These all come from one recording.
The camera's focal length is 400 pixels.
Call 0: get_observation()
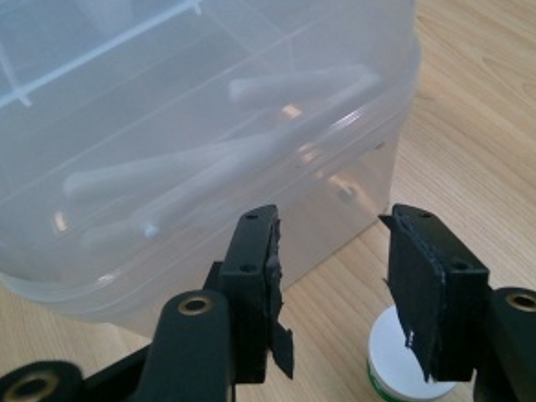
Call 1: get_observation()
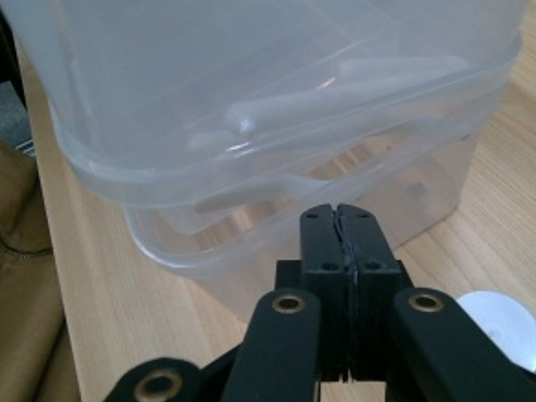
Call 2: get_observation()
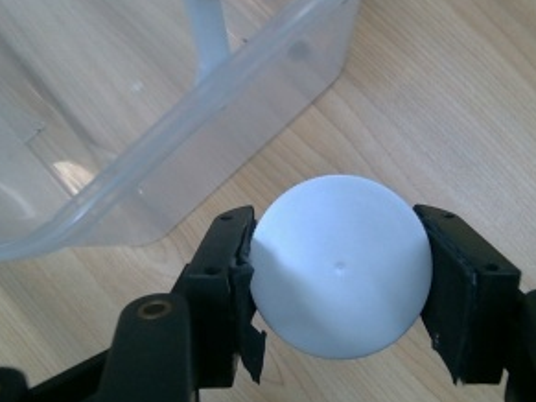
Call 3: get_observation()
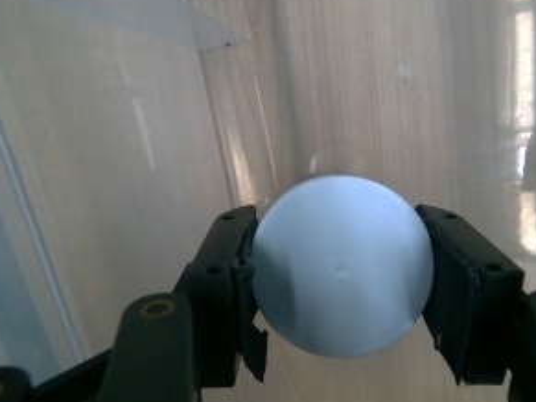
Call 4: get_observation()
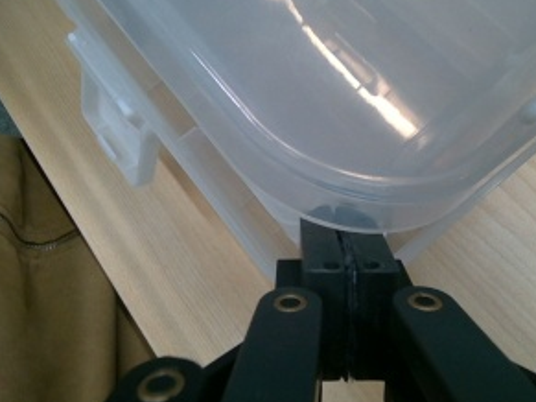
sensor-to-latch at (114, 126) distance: 9.3 inches
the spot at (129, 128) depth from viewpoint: 8.4 inches
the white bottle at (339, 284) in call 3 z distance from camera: 3.1 inches
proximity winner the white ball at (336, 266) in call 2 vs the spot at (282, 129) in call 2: the white ball at (336, 266) in call 2
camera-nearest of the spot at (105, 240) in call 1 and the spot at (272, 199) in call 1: the spot at (272, 199) in call 1
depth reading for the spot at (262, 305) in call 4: 2.8 inches
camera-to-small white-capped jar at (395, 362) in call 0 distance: 6.2 inches
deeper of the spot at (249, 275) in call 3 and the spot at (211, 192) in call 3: the spot at (211, 192) in call 3
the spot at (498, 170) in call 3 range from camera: 5.2 inches
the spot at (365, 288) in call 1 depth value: 3.0 inches
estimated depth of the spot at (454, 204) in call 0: 9.8 inches
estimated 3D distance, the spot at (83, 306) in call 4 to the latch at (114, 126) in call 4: 5.3 inches
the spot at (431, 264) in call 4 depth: 9.2 inches
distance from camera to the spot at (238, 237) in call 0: 3.5 inches
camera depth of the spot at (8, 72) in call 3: 6.0 inches
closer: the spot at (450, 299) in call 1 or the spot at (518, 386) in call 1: the spot at (518, 386) in call 1
